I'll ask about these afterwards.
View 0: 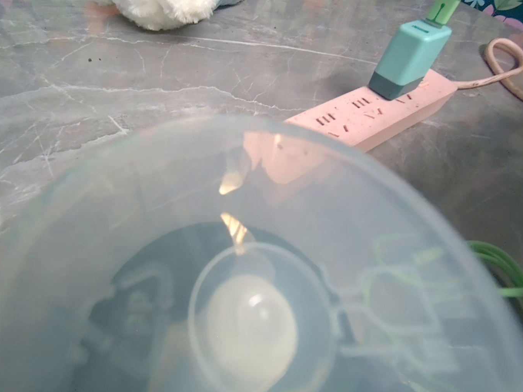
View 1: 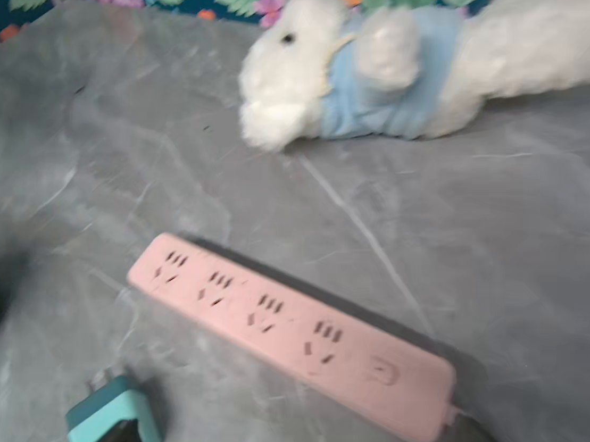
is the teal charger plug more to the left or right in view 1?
Left
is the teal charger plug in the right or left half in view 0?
Right
